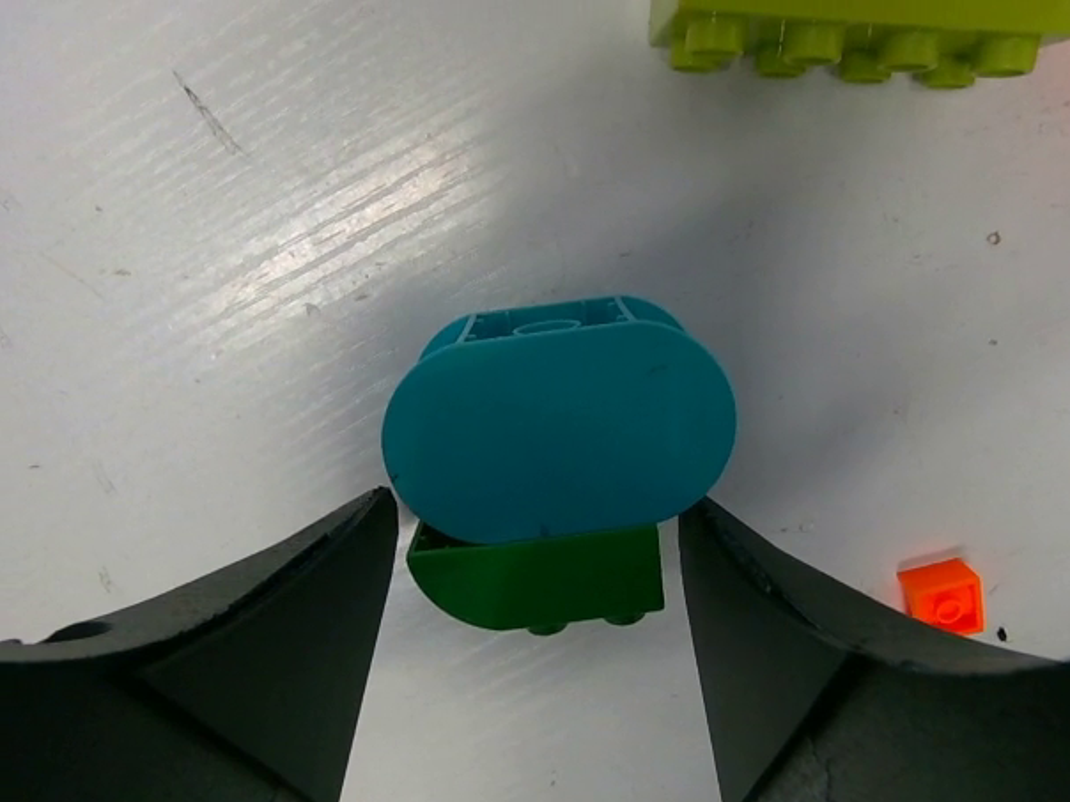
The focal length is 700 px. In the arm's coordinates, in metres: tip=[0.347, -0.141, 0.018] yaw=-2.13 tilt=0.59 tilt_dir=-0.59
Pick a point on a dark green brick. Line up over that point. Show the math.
Dark green brick: pixel (539, 576)
Where the gripper would land: (535, 506)
Error right in the image: about 0.001 m
Error up in the image: about -0.004 m
Image right, in the arm's axes = (cos(yaw), sin(yaw)) = (cos(-2.13), sin(-2.13)) = (-0.531, -0.848)
Image up, in the arm's axes = (-sin(yaw), cos(yaw)) = (0.848, -0.531)
Move = error right * image right + error up * image up = 0.001 * (-0.531, -0.848) + (-0.004) * (0.848, -0.531) = (-0.004, 0.001) m
New position = tip + move = (0.347, -0.141) + (-0.004, 0.001) = (0.343, -0.140) m
Length of the move = sqrt((-0.004)^2 + 0.001^2) = 0.004 m
Lined up already (within 0.02 m)? 0.004 < 0.02, so yes
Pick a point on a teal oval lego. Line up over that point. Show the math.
Teal oval lego: pixel (557, 420)
Where the gripper would land: (535, 506)
Error right in the image: about 0.004 m
Error up in the image: about 0.027 m
Image right, in the arm's axes = (cos(yaw), sin(yaw)) = (cos(-2.13), sin(-2.13)) = (-0.531, -0.848)
Image up, in the arm's axes = (-sin(yaw), cos(yaw)) = (0.848, -0.531)
Move = error right * image right + error up * image up = 0.004 * (-0.531, -0.848) + 0.027 * (0.848, -0.531) = (0.021, -0.018) m
New position = tip + move = (0.347, -0.141) + (0.021, -0.018) = (0.368, -0.159) m
Length of the move = sqrt(0.021^2 + (-0.018)^2) = 0.028 m
Lined up already (within 0.02 m)? 0.028 >= 0.02, so no
